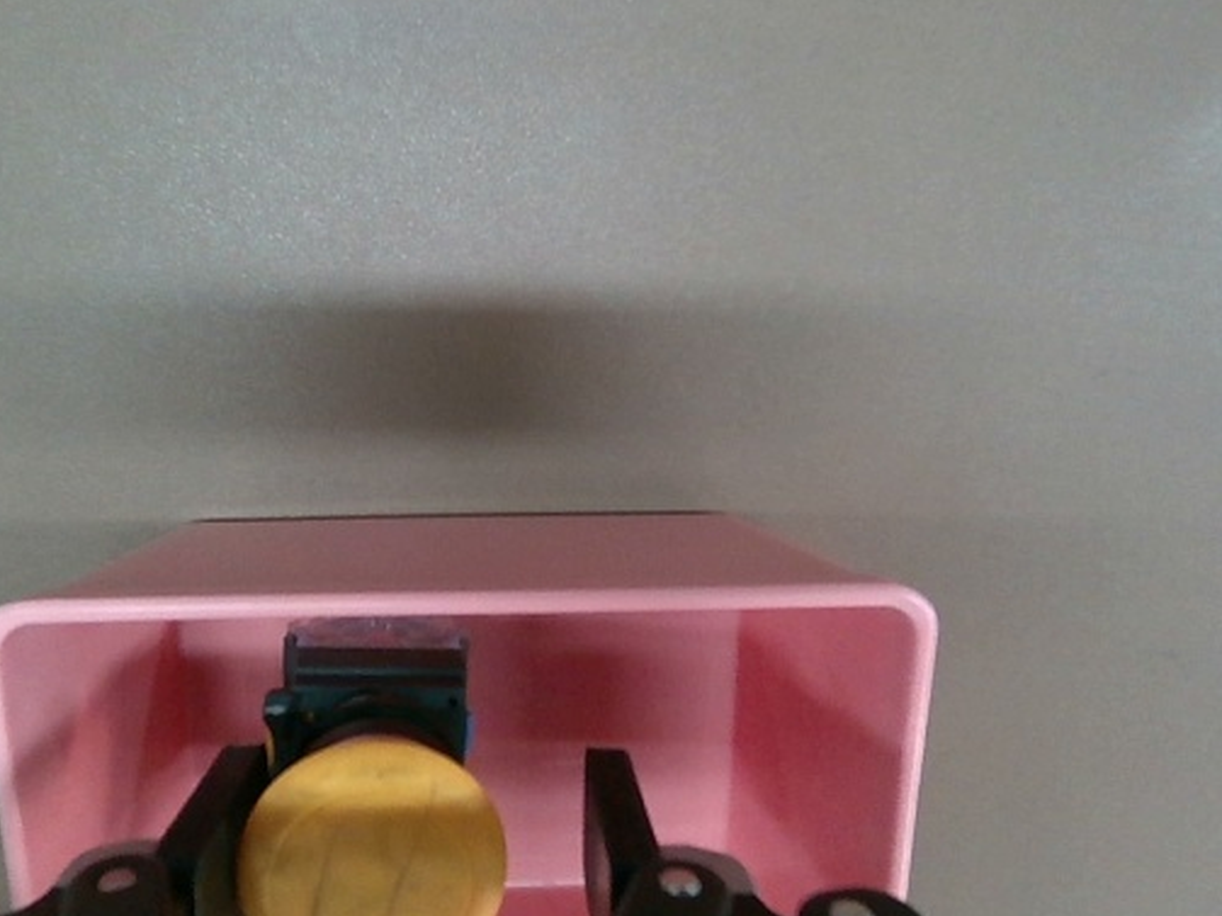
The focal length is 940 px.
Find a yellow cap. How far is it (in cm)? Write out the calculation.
Pixel: (372, 849)
Edges: (239, 866), (504, 866)
Span in the image = 504 - 239 = 265 px
Actual span ≈ 3.7 cm
Depth = focal length · actual span / span in the image = 940 · 3.7 / 265 = 13.1 cm
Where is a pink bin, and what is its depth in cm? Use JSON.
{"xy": [756, 671], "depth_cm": 20.5}
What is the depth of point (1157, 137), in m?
0.200
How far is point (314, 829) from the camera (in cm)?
13.1
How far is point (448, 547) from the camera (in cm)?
17.6
